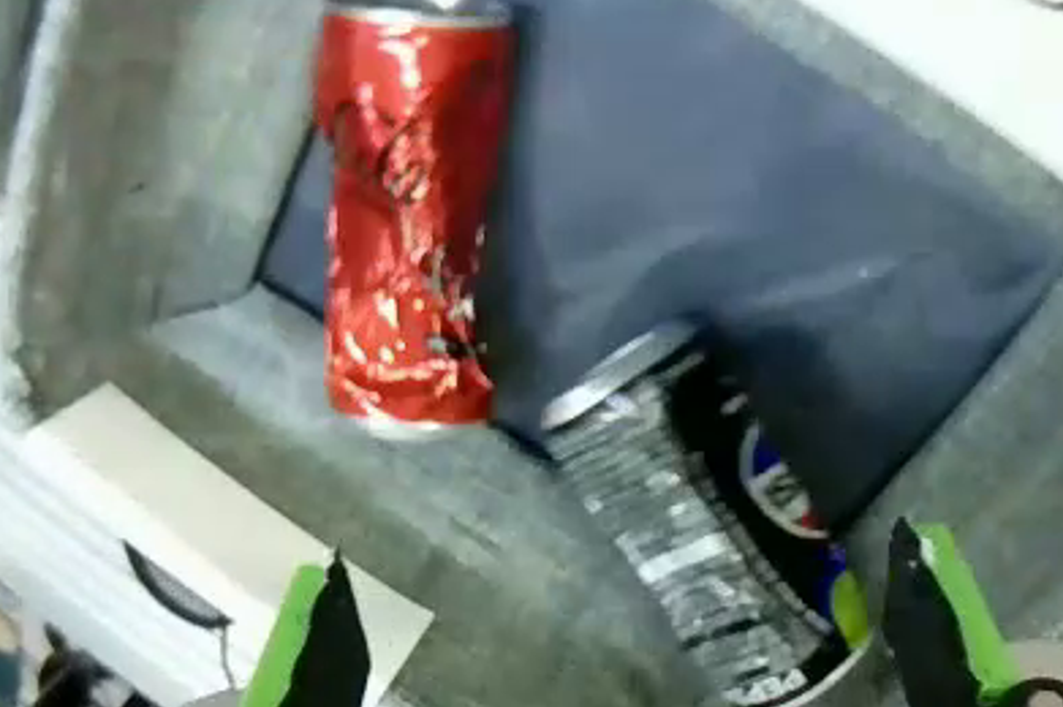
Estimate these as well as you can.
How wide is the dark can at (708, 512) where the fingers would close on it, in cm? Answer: Approx. 5.5 cm.
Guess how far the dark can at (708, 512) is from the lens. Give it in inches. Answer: Approx. 11.0 in.
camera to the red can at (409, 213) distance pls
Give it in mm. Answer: Approx. 253 mm.
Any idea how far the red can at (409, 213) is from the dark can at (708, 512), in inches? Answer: Approx. 4.6 in.
